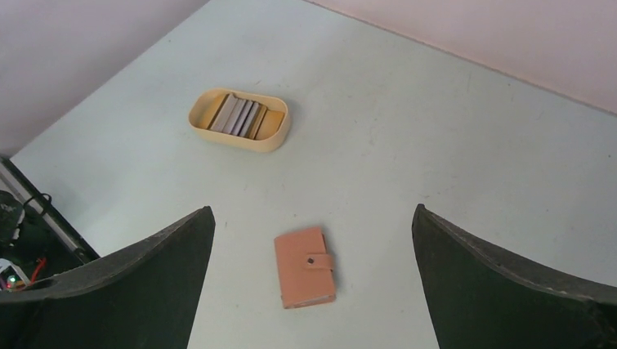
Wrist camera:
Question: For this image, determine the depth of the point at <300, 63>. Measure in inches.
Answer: About 29.5 inches.

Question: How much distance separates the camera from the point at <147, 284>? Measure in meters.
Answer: 0.090 meters from the camera.

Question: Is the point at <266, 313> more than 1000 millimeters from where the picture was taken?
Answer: No

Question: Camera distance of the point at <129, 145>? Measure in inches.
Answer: Approximately 27.8 inches.

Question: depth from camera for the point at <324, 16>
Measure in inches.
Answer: Around 32.2 inches.

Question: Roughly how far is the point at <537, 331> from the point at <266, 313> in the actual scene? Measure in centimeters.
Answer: It comes to 48.0 centimeters.

